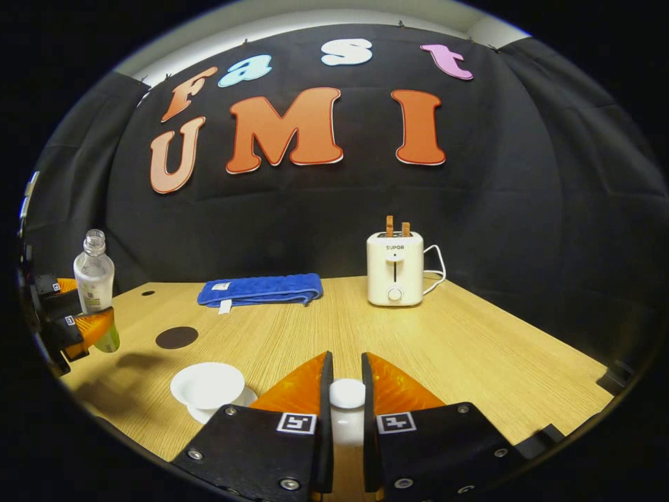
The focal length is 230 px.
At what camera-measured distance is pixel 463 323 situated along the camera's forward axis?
34.4 centimetres

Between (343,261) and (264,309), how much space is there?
30.6cm

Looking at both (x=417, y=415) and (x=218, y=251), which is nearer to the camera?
(x=417, y=415)

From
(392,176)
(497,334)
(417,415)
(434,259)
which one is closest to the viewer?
(417,415)

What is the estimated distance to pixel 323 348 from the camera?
0.322 m

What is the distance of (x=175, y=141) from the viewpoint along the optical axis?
1.960ft

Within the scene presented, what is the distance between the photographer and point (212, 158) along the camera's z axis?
0.623m

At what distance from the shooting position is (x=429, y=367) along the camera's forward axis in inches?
9.54

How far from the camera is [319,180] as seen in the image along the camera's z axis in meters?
0.642

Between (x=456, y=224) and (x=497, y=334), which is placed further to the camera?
(x=456, y=224)

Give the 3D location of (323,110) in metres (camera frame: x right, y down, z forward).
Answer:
(-0.042, -0.507, 0.580)

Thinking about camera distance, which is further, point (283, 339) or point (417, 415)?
point (283, 339)

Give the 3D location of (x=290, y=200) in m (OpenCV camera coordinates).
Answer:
(-0.133, -0.175, 0.659)

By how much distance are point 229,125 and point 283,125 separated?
20.2cm

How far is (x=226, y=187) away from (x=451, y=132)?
0.766m

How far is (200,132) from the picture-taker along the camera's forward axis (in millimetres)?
596

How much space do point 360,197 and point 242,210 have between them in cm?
37.4

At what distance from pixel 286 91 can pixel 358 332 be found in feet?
2.734

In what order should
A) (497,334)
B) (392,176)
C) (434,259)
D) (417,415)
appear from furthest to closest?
1. (434,259)
2. (392,176)
3. (497,334)
4. (417,415)

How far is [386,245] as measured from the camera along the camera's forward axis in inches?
17.68

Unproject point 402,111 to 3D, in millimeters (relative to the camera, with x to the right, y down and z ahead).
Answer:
(210, -510, 560)

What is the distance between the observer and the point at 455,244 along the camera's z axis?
67.0 centimetres

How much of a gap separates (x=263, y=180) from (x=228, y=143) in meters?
0.215
